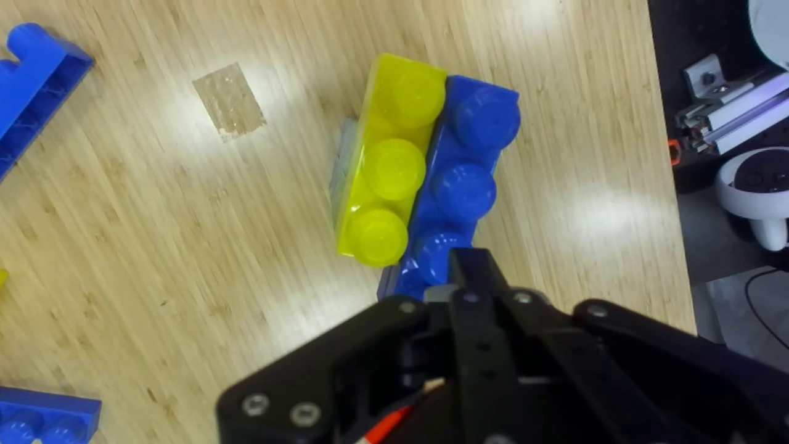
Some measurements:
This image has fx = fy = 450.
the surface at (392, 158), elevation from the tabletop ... 18.3 cm
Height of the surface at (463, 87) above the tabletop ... 18.6 cm
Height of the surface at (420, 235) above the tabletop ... 17.9 cm
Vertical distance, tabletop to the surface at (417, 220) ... 17.7 cm
